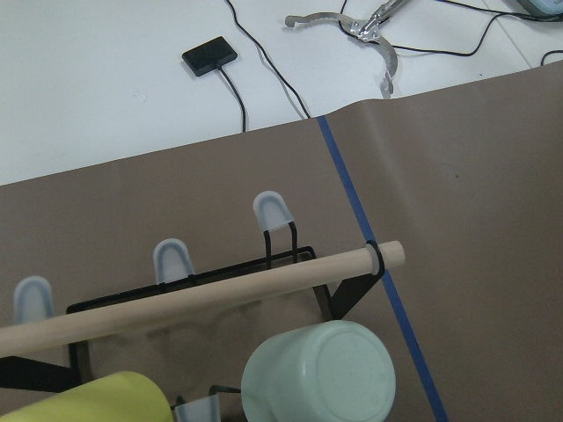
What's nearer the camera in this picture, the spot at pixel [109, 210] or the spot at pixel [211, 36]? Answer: spot at pixel [109, 210]
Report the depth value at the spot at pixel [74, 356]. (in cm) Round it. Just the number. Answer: 35
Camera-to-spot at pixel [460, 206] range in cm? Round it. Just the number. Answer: 42
